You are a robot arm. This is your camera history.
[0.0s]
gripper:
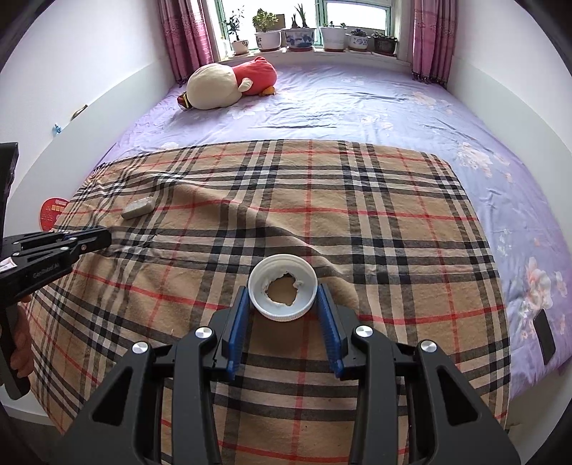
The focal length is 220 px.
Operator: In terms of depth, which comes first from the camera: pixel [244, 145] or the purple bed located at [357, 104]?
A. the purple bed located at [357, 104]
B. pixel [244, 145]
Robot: B
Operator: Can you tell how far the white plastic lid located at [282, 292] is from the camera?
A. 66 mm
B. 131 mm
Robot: B
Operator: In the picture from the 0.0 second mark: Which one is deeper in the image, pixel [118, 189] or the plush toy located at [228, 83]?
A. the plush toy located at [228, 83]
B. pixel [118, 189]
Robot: A
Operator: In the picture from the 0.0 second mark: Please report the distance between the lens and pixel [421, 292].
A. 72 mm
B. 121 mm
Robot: B
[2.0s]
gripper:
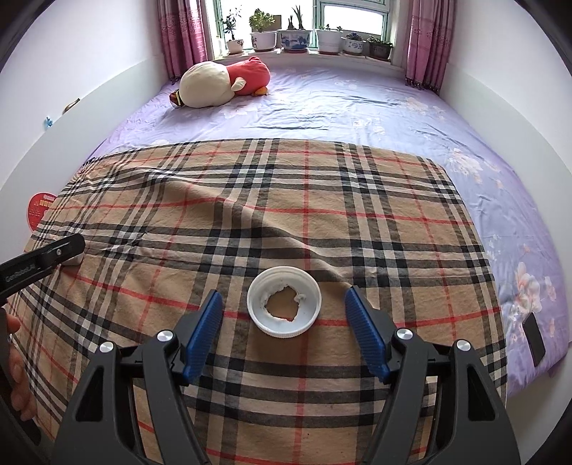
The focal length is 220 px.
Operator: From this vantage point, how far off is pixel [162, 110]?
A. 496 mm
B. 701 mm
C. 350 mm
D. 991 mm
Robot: D
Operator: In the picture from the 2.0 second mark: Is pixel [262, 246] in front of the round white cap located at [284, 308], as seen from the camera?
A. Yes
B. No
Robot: B
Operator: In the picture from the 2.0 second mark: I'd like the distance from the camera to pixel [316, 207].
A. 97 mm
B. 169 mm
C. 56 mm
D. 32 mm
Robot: B
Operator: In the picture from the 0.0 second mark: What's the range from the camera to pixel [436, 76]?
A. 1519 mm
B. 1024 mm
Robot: B
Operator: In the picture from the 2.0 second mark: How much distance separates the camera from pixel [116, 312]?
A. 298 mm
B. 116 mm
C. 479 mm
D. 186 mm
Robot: B
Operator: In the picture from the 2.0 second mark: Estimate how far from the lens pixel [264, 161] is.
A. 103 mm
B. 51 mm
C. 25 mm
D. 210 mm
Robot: D
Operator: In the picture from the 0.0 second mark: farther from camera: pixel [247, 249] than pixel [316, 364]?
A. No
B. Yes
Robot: B
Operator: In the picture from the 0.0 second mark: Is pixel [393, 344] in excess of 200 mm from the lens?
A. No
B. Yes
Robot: A
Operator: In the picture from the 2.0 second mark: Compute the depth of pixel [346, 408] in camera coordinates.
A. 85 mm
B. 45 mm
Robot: A
